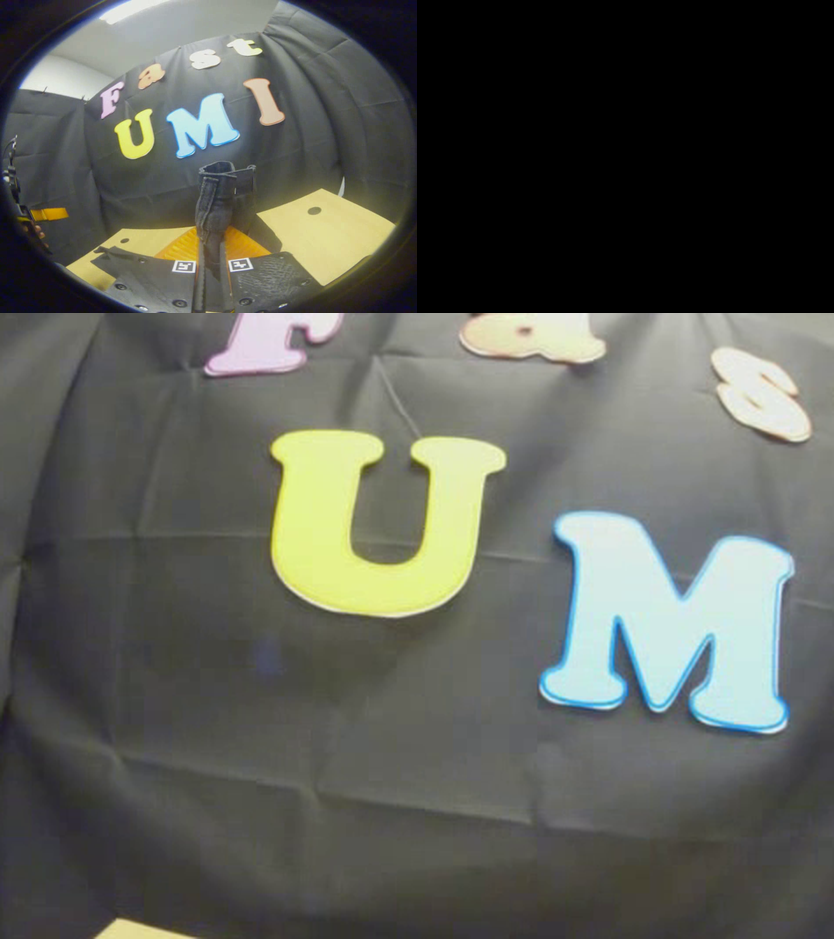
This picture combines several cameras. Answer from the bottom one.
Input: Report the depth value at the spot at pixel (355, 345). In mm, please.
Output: 945 mm.
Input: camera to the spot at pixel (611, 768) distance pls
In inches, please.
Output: 29.9 in.
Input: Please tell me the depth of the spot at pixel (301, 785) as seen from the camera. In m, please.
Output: 0.813 m.
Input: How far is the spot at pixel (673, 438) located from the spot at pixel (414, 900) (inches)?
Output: 37.5 in.
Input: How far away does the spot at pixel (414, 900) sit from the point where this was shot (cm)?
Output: 74.9 cm.
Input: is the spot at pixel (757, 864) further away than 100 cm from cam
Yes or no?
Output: No.
